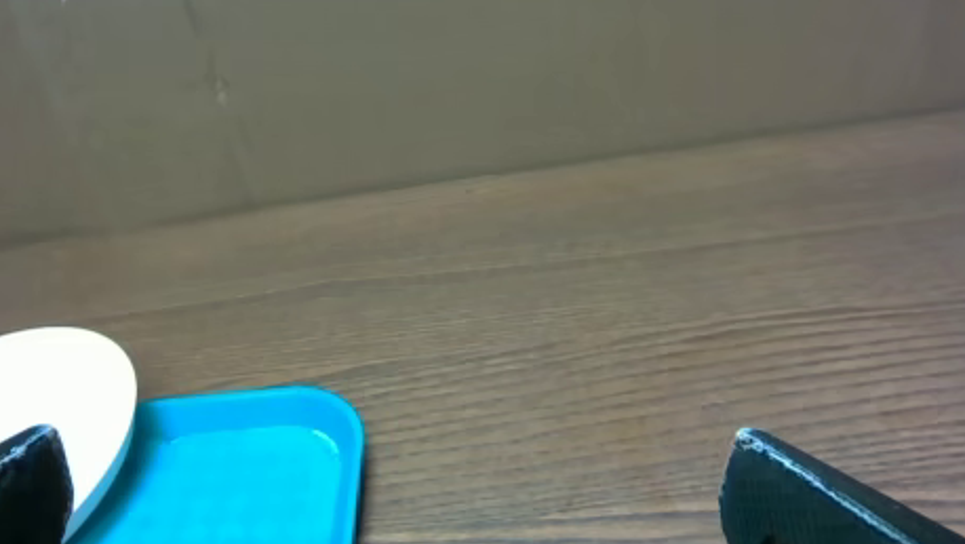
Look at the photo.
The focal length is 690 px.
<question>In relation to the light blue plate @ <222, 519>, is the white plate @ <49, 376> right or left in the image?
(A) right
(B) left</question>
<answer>(B) left</answer>
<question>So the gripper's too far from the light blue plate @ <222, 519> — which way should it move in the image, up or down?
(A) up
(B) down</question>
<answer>(B) down</answer>
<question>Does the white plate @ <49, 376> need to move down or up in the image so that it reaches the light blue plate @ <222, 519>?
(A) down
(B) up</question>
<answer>(A) down</answer>
